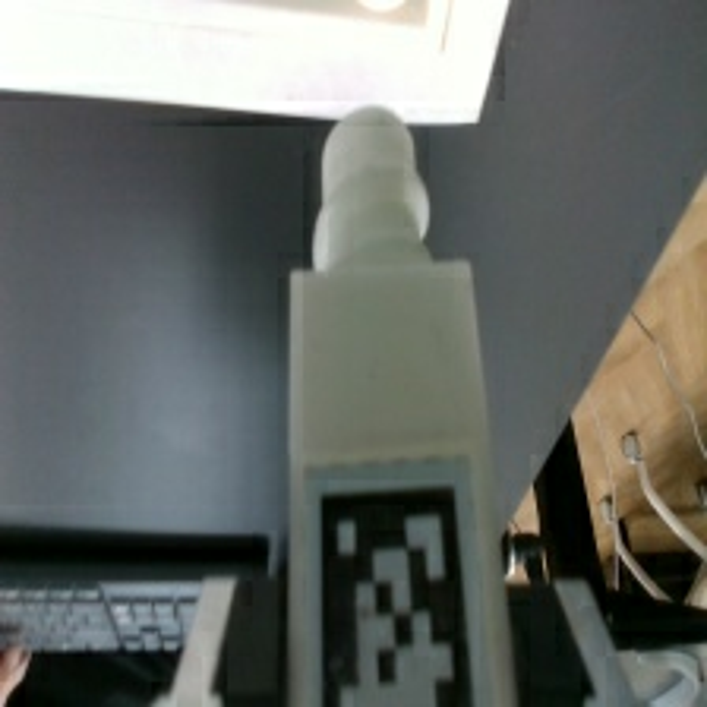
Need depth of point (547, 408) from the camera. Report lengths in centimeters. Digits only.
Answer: 38.8
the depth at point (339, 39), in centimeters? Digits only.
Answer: 18.3
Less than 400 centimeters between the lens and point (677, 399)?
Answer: Yes
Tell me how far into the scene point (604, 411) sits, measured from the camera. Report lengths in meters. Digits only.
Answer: 1.904
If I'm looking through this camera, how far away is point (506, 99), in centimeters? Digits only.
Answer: 24.0
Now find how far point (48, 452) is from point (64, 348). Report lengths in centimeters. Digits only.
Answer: 8.4
